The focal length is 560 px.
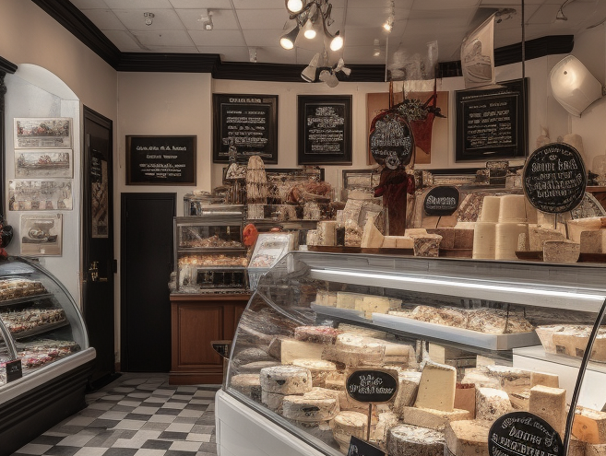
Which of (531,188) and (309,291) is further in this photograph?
(309,291)

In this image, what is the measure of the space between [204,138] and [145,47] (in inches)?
50.3

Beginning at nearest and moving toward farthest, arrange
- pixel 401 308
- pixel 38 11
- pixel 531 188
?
pixel 531 188 → pixel 401 308 → pixel 38 11

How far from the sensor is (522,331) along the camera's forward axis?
1.98 meters

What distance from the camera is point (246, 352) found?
107 inches

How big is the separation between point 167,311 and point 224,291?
3.59 feet

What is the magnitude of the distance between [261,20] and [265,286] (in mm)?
3926

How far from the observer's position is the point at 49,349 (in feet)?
15.5

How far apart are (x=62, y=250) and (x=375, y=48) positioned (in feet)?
13.9

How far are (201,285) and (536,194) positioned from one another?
489 centimetres

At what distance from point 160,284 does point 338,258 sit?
190 inches

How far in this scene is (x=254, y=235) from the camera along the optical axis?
604 centimetres

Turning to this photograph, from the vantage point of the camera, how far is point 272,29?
615 cm

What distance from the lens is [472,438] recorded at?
1526 millimetres

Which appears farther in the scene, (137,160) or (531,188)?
(137,160)

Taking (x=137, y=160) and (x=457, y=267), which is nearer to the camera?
(x=457, y=267)

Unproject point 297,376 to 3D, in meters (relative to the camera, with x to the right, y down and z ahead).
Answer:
(-0.03, 0.61, 2.28)

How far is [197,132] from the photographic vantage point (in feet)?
22.9

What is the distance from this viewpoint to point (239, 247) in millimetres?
6388

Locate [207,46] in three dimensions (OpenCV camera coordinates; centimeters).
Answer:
(-116, -215, 668)

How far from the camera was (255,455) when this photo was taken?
2261 millimetres

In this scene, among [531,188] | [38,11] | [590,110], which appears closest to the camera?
[531,188]

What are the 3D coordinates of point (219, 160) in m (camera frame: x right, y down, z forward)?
(-1.10, -0.86, 7.21)
